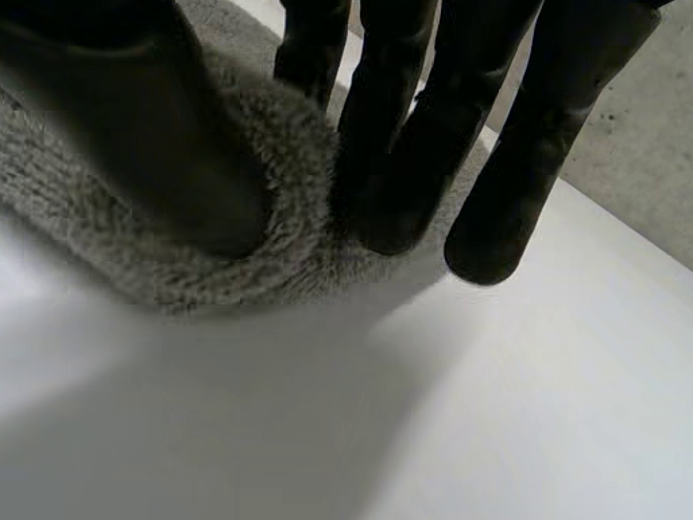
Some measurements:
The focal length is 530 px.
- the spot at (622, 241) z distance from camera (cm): 50.8
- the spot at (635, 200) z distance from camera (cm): 57.3
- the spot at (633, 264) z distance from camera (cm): 45.9
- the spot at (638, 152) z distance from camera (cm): 56.3
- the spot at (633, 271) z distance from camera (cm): 44.2
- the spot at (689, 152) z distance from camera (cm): 54.1
